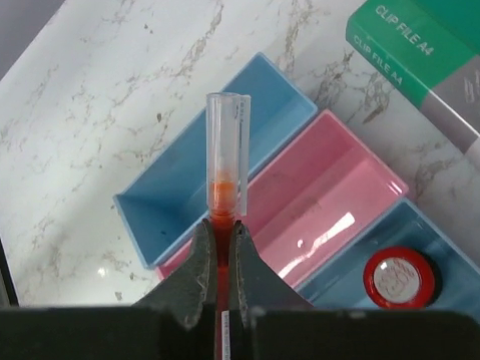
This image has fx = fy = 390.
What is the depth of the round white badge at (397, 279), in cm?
20.9
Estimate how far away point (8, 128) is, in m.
0.562
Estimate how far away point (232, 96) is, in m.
0.129
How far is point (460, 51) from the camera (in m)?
0.247
